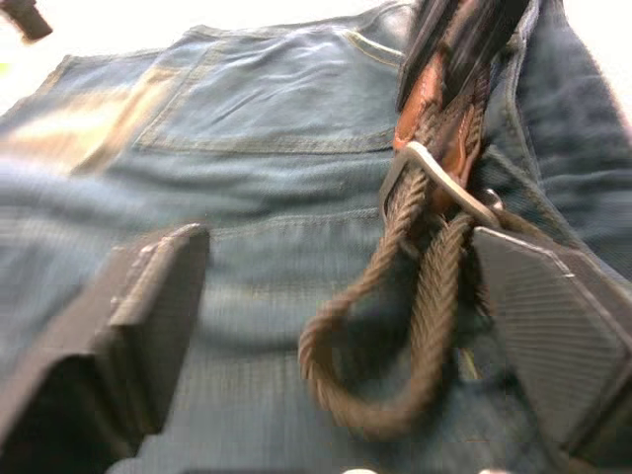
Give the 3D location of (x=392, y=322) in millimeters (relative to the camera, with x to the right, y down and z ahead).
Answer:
(30, 33, 149)

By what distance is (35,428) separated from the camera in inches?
2.45

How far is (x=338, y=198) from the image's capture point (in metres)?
0.202

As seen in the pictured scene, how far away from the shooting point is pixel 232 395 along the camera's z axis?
0.508 ft

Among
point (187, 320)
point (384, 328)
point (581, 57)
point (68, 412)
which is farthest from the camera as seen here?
point (581, 57)

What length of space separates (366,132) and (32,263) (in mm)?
210

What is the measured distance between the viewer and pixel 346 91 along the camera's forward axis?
0.269 meters

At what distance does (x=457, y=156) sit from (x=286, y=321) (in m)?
0.095

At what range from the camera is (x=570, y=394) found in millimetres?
69

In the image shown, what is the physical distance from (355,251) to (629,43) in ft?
0.696

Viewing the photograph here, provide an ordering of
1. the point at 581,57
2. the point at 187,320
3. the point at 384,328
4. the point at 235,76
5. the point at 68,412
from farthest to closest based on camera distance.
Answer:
the point at 235,76 > the point at 581,57 > the point at 384,328 > the point at 187,320 > the point at 68,412

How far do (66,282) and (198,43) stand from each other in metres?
0.265

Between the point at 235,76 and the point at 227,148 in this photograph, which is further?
the point at 235,76

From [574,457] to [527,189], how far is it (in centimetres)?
11.9

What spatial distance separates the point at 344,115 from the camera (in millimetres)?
252

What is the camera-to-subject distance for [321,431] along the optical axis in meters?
0.138

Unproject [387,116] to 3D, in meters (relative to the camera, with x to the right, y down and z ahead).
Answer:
(0.045, -0.073, 0.238)

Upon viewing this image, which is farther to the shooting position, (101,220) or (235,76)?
(235,76)

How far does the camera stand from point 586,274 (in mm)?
73

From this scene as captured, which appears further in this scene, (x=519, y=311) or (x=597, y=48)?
(x=597, y=48)

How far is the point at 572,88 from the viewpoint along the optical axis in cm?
20.5

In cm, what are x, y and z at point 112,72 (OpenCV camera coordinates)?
(-20.7, -16.7, 39.7)

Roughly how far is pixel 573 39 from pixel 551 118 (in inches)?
3.06
